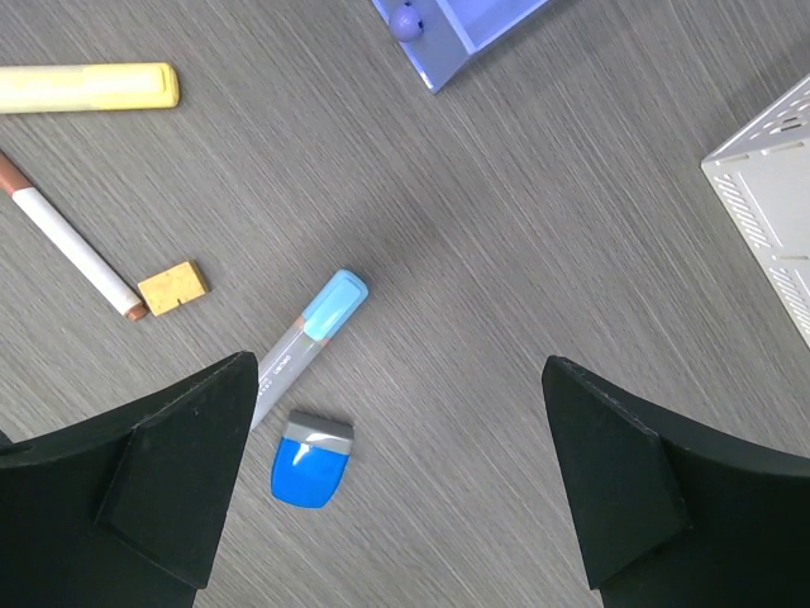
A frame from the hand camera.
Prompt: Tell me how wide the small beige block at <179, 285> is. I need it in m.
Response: about 0.020 metres

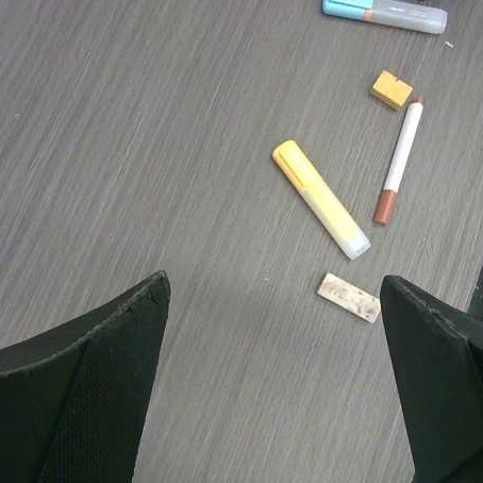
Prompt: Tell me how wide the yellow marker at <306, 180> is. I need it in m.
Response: about 0.022 metres

